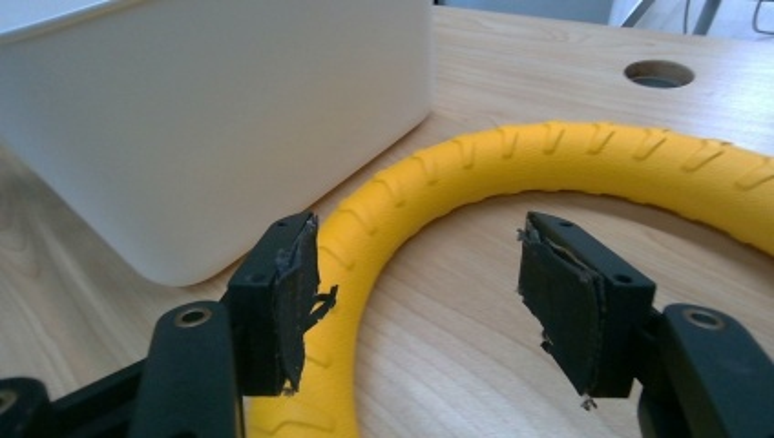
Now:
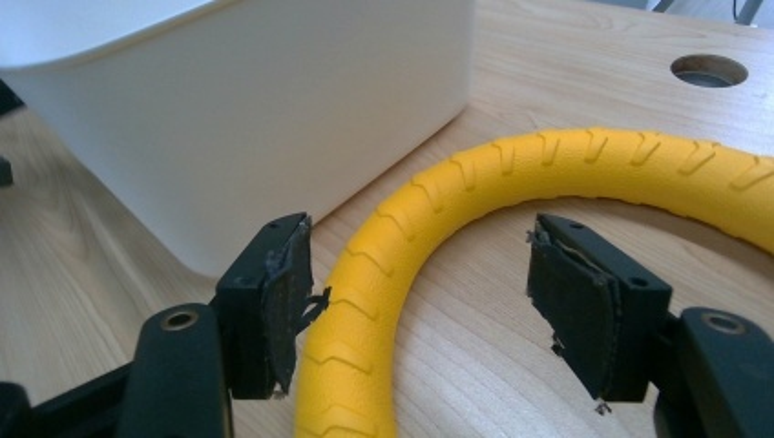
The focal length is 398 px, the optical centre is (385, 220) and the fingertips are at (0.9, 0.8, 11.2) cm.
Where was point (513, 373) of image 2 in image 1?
[482, 365]
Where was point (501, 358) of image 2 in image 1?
[469, 351]
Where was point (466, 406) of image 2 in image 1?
[434, 401]
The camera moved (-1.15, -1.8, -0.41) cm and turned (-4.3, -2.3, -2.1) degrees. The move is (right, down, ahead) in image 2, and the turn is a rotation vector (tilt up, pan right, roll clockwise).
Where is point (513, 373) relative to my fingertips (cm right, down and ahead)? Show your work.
Same point in image 1: (482, 365)
Lens distortion: small
With the camera's turn undone = (482, 365) rotated by (4.3, 2.3, 2.1) degrees = (492, 337)
Parallax in y = 337 - 373 = -36 px
Pixels from centre = 337 - 220 = 117 px
Depth = (focal length * move down - pixels from centre * move ahead) / parallax = (398 * (-1.8) - 117 * (-0.41)) / (-36) = (-716.4 - (-47.97)) / (-36) = -668.43 / (-36) = 18.6 cm
Right of the camera = (x - centre x) * depth / focal length = (513 - 385) * 18.6 / 398 = 6.0 cm
Down from the camera = (y - centre y) * depth / focal length = (373 - 220) * 18.6 / 398 = 7.2 cm
Offset = (right, down, depth) - fingertips = (6.0, 7.2, 18.6) - (0.9, 0.8, 11.2) = (5.1, 6.4, 7.4) cm
Between the fingers? no
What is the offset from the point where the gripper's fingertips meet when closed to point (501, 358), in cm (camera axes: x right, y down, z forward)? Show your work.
Same point in image 1: (469, 351)
Lens distortion: small
With the camera's turn undone = (469, 351) rotated by (4.3, 2.3, 2.1) degrees = (480, 323)
Parallax in y = 323 - 358 = -35 px
Pixels from centre = 323 - 220 = 103 px
Depth = (focal length * move down - pixels from centre * move ahead) / parallax = (398 * (-1.8) - 103 * (-0.41)) / (-35) = (-716.4 - (-42.23)) / (-35) = -674.17 / (-35) = 19.3 cm
Right of the camera = (x - centre x) * depth / focal length = (501 - 385) * 19.3 / 398 = 5.6 cm
Down from the camera = (y - centre y) * depth / focal length = (358 - 220) * 19.3 / 398 = 6.7 cm
Offset = (right, down, depth) - fingertips = (5.6, 6.7, 19.3) - (0.9, 0.8, 11.2) = (4.7, 5.9, 8.1) cm
Between the fingers? no
